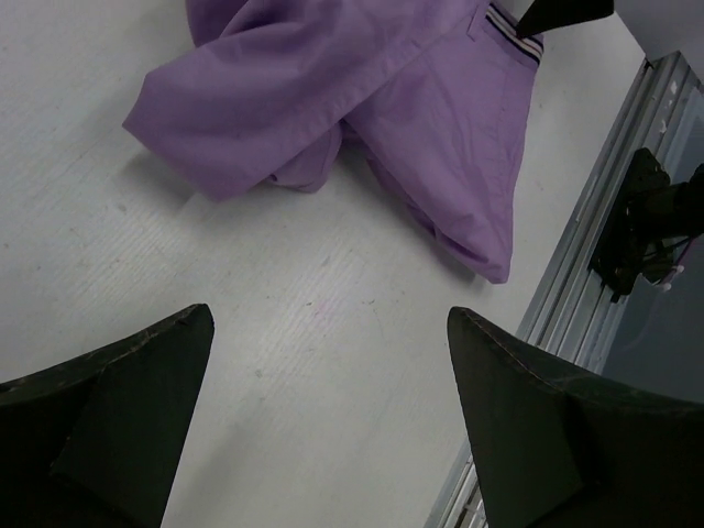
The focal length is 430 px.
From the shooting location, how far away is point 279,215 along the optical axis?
34.5 cm

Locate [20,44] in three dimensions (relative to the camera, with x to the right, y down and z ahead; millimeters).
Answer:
(-211, -146, 279)

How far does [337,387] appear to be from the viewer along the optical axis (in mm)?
352

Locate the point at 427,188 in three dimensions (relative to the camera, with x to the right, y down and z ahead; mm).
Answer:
(67, -63, 343)

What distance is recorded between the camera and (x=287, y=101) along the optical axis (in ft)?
0.868

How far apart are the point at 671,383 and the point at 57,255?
691 millimetres

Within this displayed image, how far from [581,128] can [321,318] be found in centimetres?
41.1

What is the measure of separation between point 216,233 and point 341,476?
21.6cm

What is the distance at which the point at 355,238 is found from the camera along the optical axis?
0.372m

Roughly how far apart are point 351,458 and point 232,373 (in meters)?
0.122

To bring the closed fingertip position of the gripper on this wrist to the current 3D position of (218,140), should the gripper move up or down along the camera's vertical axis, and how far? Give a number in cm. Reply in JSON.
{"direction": "up", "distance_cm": 9.4}

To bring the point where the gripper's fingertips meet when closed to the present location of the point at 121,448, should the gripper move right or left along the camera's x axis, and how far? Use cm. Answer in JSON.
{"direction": "left", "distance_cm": 4.2}

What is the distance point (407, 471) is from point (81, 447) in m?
0.344

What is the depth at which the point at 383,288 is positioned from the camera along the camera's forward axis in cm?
37.9

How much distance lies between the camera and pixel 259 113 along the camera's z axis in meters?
0.260

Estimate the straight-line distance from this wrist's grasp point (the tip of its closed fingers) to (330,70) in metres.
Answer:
0.182

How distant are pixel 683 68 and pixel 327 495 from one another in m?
0.768

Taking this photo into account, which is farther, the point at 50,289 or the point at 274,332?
the point at 274,332

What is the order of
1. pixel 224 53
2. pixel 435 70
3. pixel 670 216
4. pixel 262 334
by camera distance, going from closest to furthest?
pixel 224 53, pixel 262 334, pixel 435 70, pixel 670 216

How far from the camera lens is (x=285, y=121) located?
27.3 centimetres

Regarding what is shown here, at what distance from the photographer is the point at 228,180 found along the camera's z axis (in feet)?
0.890

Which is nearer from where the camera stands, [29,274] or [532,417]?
[532,417]

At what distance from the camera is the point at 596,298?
0.507m

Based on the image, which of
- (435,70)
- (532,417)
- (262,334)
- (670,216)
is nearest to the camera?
(532,417)

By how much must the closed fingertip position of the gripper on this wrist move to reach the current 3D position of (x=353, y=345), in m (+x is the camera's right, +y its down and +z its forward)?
(0.014, 0.048, 0.212)

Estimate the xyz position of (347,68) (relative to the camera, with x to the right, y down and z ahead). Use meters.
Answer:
(0.002, -0.126, 0.272)

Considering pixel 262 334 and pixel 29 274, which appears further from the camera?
pixel 262 334
